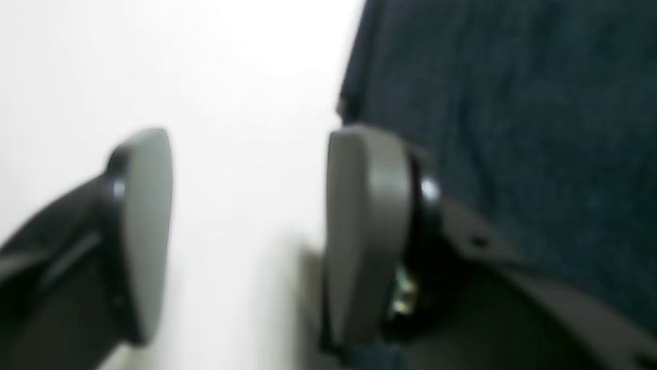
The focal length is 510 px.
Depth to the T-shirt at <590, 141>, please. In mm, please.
about 144 mm
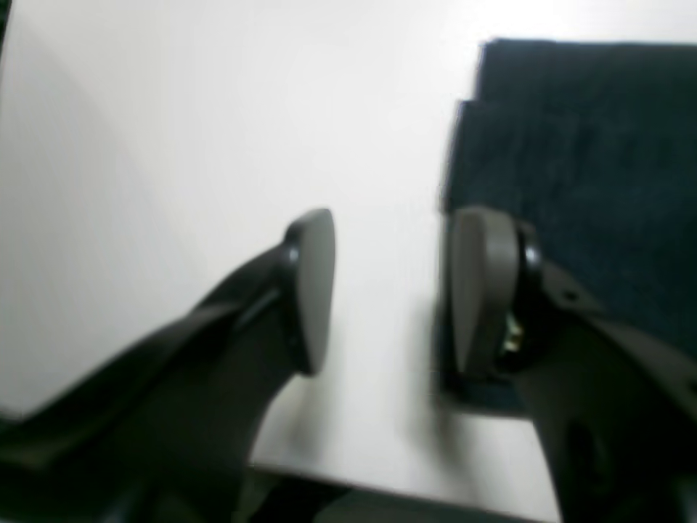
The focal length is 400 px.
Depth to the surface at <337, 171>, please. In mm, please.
about 162 mm
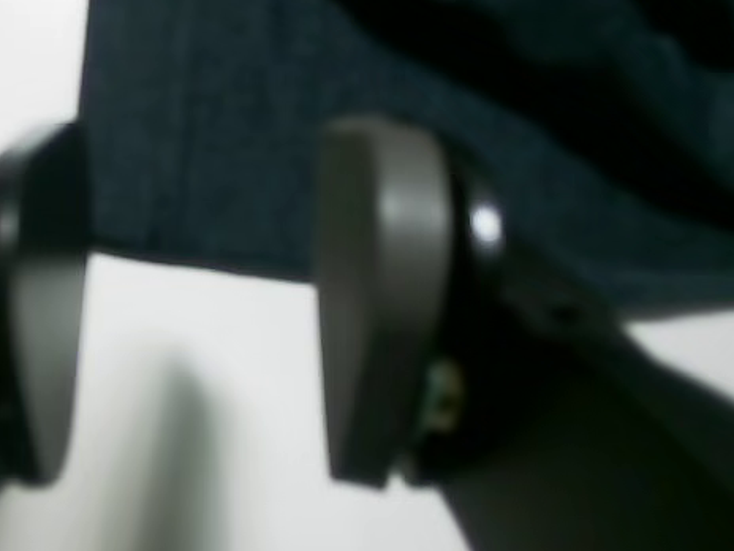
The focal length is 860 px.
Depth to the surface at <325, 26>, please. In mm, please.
about 163 mm
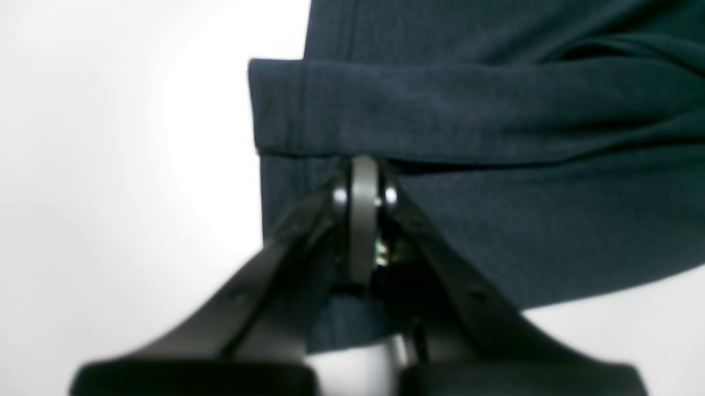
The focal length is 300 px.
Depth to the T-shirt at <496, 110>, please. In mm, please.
about 117 mm
